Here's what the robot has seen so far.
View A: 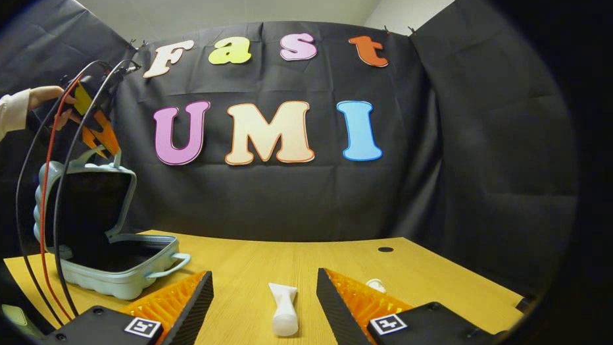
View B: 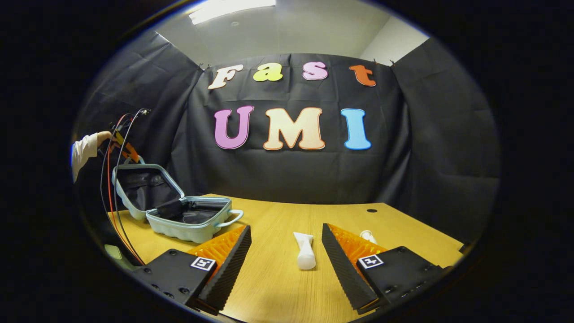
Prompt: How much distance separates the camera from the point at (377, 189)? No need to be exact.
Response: around 811 millimeters

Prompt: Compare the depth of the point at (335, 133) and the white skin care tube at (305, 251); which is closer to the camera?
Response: the white skin care tube at (305, 251)

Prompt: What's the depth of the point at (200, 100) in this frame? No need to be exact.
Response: around 910 millimeters

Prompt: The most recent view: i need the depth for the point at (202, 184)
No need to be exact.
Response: around 914 millimeters

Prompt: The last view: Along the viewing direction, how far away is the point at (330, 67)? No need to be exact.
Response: around 910 millimeters

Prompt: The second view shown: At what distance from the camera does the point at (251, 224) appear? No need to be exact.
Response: around 487 millimeters

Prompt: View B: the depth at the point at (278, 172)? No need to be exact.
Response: around 888 millimeters

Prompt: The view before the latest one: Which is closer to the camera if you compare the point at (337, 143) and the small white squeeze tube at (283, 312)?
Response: the small white squeeze tube at (283, 312)

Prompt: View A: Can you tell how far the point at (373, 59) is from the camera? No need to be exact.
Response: around 1028 millimeters

